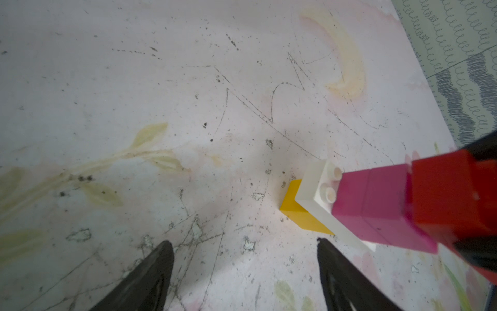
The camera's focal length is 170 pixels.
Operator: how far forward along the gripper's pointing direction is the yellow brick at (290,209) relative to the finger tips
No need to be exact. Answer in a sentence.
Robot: In the gripper's forward direction, the gap from the tips to the yellow brick at (290,209) measures 5 centimetres.
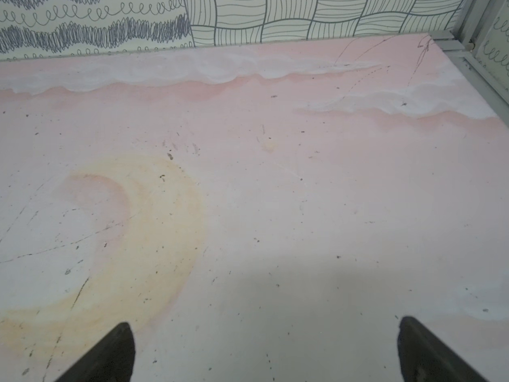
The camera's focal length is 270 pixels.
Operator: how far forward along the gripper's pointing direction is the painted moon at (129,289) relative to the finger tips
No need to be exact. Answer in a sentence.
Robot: In the gripper's forward direction, the gap from the tips to the painted moon at (129,289) measures 6 centimetres.
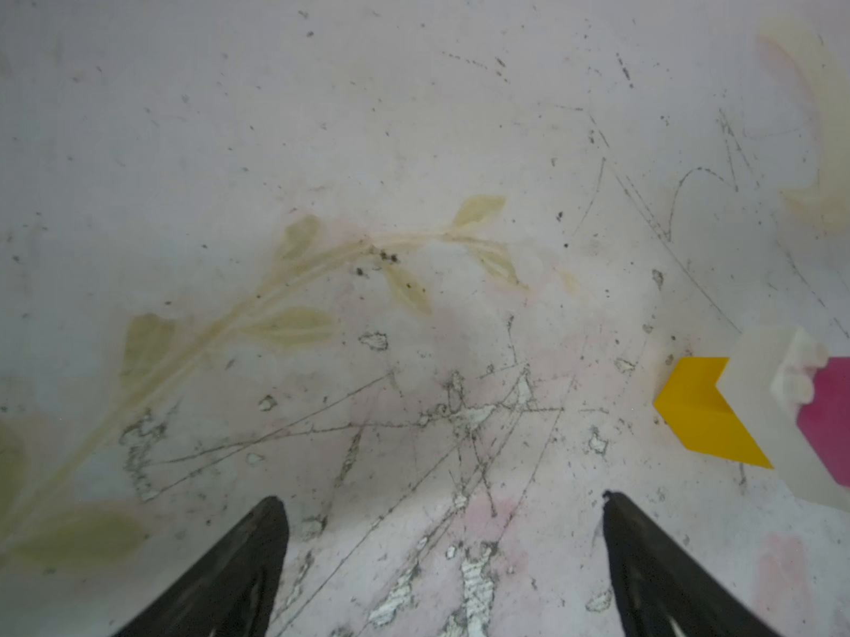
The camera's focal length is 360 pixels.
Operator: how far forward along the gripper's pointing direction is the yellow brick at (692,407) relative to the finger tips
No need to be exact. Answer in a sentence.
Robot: In the gripper's forward direction, the gap from the tips to the yellow brick at (692,407) measures 6 centimetres.
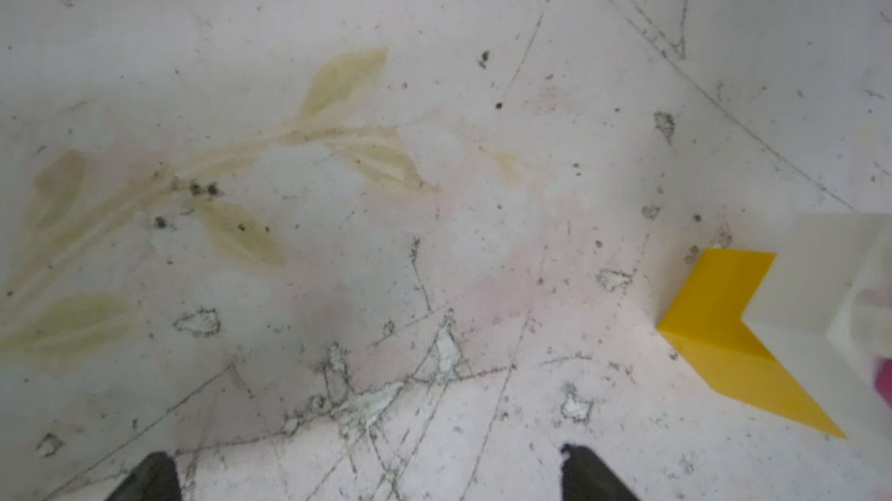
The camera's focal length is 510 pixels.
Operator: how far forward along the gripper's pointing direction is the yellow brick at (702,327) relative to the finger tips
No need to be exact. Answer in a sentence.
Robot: In the gripper's forward direction, the gap from the tips to the yellow brick at (702,327) measures 6 centimetres.
